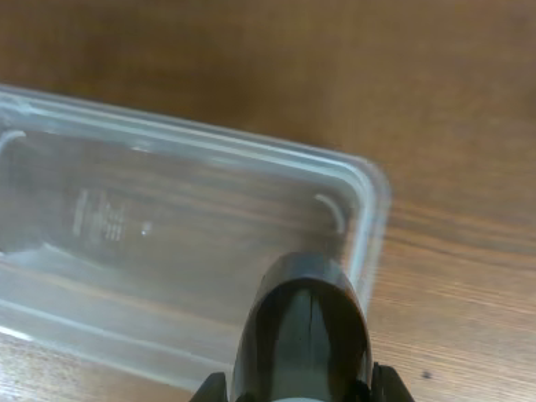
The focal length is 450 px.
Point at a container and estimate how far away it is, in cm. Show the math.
Pixel: (81, 223)
Edge pixels: (73, 353), (123, 109)
Apparent size = √((123 − 73)² + (353 − 109)²) = 249 px
Real size ≈ 19.5 cm
Distance from the camera = focal length × real size / apparent size = 450 × 19.5 / 249 = 35.2 cm
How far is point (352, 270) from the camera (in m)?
0.315
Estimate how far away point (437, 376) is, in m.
0.307
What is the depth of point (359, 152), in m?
0.314
